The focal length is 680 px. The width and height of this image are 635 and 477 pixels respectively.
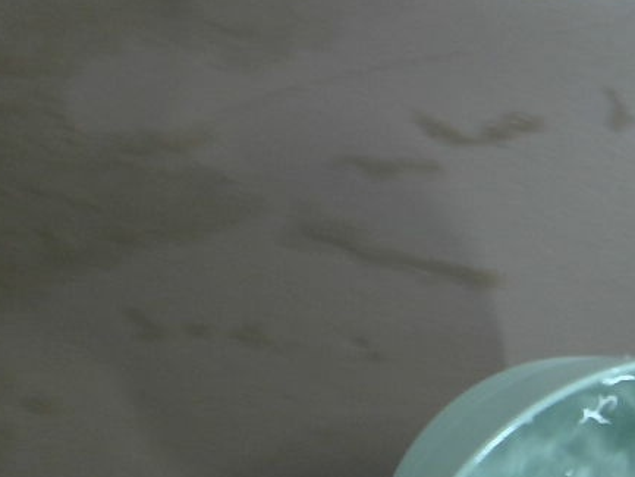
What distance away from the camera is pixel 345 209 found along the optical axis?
229 millimetres

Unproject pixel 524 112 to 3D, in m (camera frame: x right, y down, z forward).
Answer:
(0.073, -0.044, 0.239)

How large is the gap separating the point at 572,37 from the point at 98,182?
170mm

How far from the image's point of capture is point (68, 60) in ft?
0.70

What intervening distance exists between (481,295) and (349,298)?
4.8 centimetres

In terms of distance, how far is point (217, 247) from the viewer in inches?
8.77

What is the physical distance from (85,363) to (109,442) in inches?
1.05

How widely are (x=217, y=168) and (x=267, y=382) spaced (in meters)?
0.07

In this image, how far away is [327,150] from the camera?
0.23m

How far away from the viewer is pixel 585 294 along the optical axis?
0.805 feet

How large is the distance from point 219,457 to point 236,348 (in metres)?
0.04

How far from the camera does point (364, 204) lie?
0.756ft

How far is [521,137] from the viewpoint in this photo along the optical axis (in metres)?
0.24

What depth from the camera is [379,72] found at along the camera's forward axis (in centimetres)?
23.0

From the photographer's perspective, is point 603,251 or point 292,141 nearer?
point 292,141

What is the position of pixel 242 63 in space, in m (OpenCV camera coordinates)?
(-0.024, -0.056, 0.222)

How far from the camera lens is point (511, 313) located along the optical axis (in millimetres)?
241

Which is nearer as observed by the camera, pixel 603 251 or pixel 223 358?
pixel 223 358

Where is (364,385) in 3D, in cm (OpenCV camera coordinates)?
(1.6, 5.0, 23.3)

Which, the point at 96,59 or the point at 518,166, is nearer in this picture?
the point at 96,59

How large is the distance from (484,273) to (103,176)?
0.13 meters
